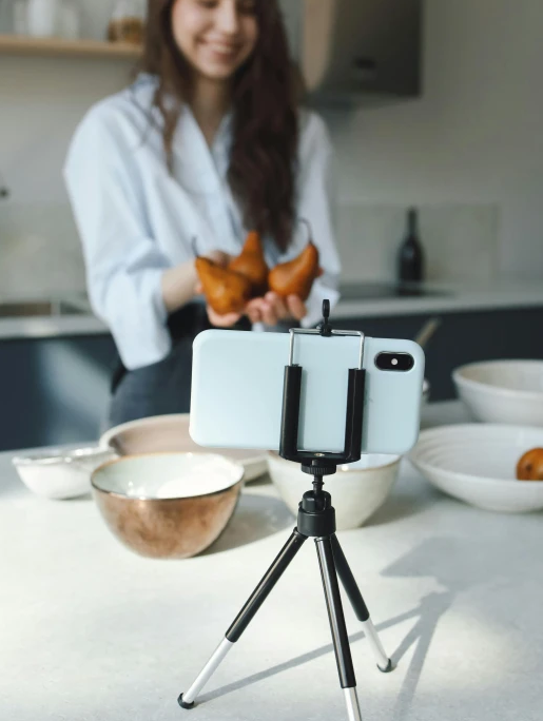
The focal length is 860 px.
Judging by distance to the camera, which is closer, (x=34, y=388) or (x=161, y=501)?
(x=161, y=501)

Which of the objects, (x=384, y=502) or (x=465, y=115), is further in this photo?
(x=465, y=115)

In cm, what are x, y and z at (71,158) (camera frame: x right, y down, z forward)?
(-42, -43, 181)

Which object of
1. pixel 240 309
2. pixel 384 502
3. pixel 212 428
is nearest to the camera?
pixel 212 428

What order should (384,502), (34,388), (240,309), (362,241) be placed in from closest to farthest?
(384,502) < (240,309) < (34,388) < (362,241)

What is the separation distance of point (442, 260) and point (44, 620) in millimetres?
3010

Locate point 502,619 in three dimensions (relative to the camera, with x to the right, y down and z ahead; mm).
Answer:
(189, 212, 700)

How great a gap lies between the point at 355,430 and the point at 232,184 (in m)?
1.39

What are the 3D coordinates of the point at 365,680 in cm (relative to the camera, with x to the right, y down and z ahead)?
(7, 23, 61)

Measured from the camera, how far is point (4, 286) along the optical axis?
2.77m

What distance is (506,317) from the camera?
2.83 metres

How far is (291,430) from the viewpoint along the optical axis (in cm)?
51

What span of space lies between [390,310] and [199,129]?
97 cm

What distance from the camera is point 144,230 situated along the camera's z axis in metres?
1.76

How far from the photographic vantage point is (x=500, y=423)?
49.4 inches

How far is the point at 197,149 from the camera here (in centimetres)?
185

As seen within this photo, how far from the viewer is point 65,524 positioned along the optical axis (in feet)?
2.94

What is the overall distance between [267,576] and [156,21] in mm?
1459

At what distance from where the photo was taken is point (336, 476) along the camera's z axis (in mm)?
830

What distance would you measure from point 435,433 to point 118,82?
7.00 feet

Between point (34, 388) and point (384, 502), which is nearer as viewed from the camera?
point (384, 502)

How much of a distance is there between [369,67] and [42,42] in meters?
1.03

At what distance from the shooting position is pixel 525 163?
3.63 metres
